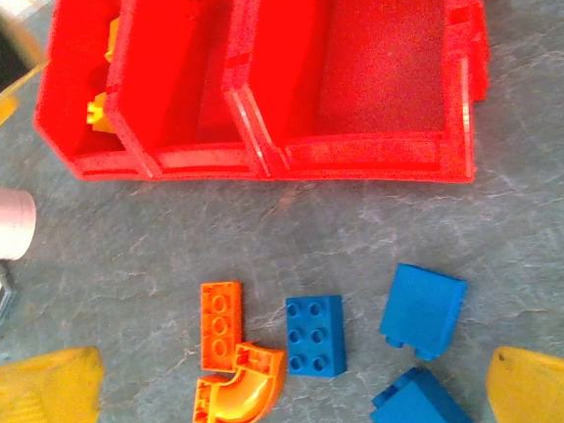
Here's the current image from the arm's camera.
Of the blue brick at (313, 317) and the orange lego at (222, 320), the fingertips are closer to the blue brick.
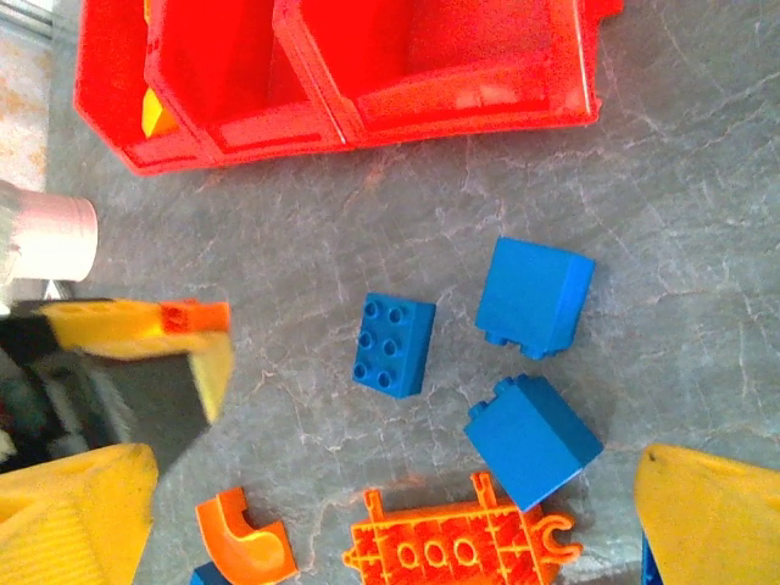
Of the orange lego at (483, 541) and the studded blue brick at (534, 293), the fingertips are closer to the studded blue brick.
